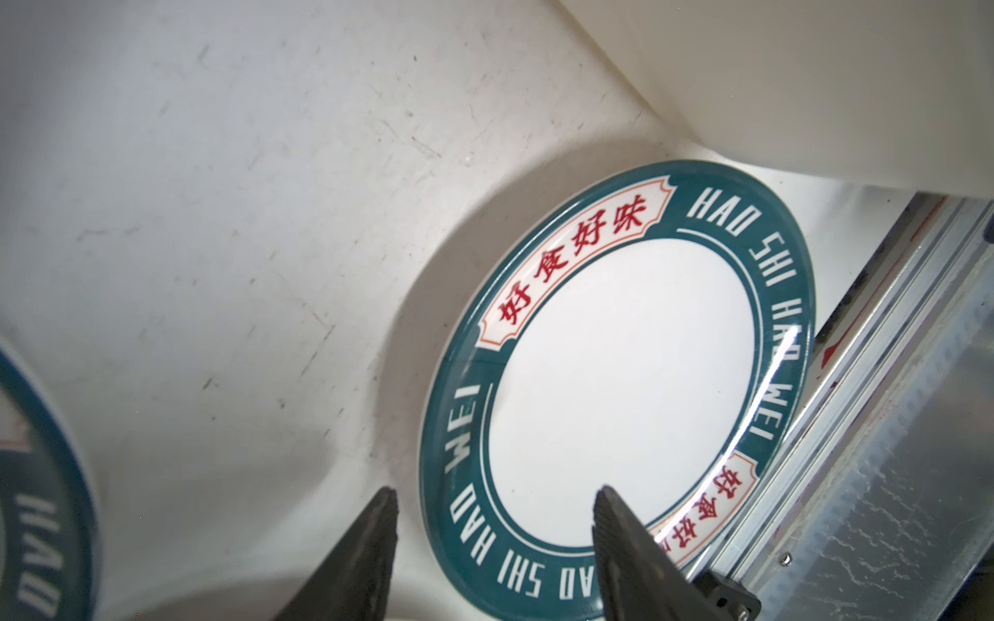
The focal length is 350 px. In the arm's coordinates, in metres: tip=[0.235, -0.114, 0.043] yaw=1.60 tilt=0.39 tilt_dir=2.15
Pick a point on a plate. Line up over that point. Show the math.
Plate: pixel (623, 367)
Spot straight below the gripper: (469, 452)
Error right in the image ≈ 0.064 m
Error up in the image ≈ 0.015 m
Image right, in the arm's axes = (cos(yaw), sin(yaw)) = (cos(1.60), sin(1.60)) = (-0.029, 1.000)
Image up, in the arm's axes = (-sin(yaw), cos(yaw)) = (-1.000, -0.029)
Move = error right × image right + error up × image up = 0.064 × (-0.029, 1.000) + 0.015 × (-1.000, -0.029) = (-0.017, 0.064) m
Target = tip + move = (0.235, -0.114) + (-0.017, 0.064) = (0.218, -0.050) m
Distance to move = √((-0.017)² + 0.064²) = 0.066 m
Lined up before moving (within 0.02 m)? 0.066 ≥ 0.02, so no
